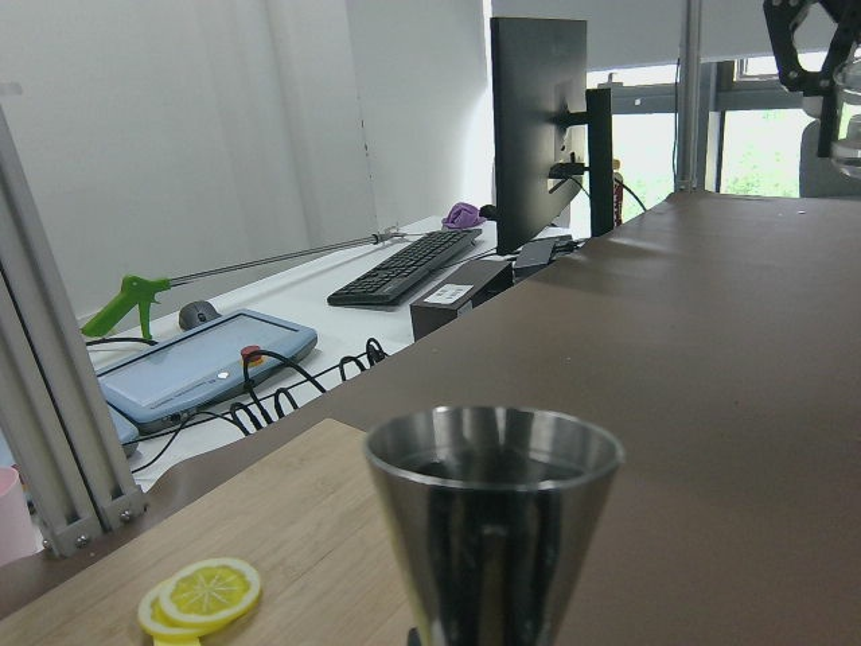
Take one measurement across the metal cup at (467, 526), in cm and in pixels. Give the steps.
True size ~ 3.4 cm
Endpoints: (389, 526), (593, 526)
Apparent size = 593 - 389 = 204 px
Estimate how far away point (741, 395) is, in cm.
56.1
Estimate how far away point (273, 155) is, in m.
2.468
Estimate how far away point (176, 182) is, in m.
2.495
